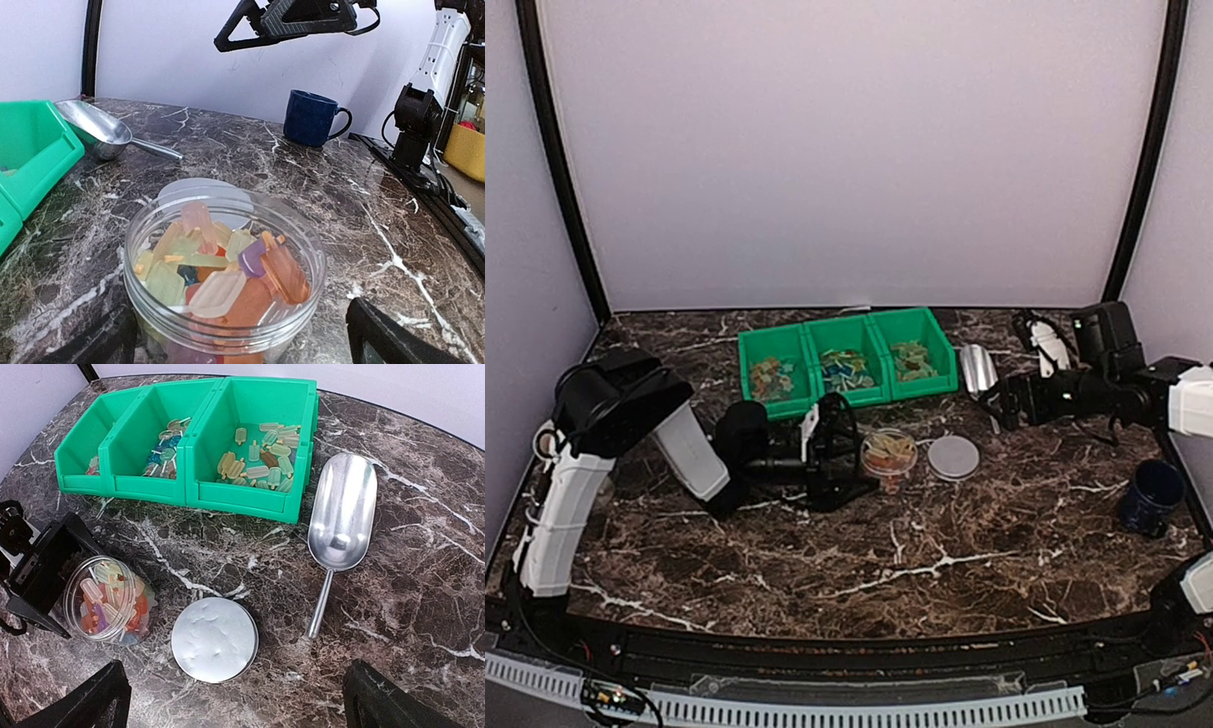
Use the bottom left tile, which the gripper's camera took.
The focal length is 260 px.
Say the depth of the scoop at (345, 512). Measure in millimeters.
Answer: About 220 mm.
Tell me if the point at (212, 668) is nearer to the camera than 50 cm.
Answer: Yes.
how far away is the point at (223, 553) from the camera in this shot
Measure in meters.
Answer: About 0.28 m.
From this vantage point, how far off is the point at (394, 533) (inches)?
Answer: About 10 in.
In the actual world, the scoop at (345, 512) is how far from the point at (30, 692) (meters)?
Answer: About 0.45 m.
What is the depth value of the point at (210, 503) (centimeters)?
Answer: About 27 cm.
